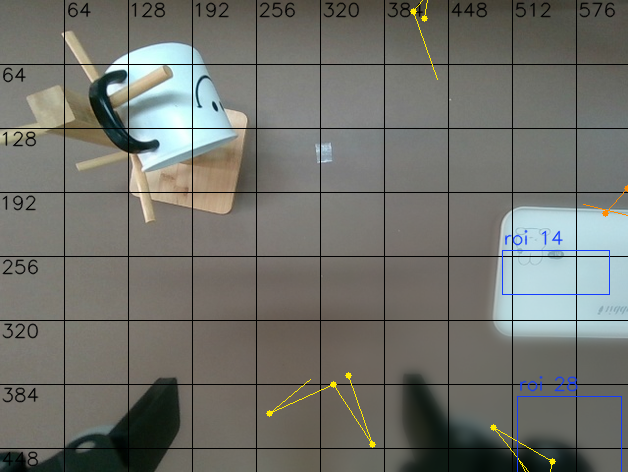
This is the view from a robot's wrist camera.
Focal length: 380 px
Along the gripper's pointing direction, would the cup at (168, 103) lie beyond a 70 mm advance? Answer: yes
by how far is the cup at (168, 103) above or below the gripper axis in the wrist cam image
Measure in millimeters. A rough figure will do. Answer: Roughly 161 mm up.
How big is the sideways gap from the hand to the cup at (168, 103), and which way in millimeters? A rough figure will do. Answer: 113 mm left, more or less.
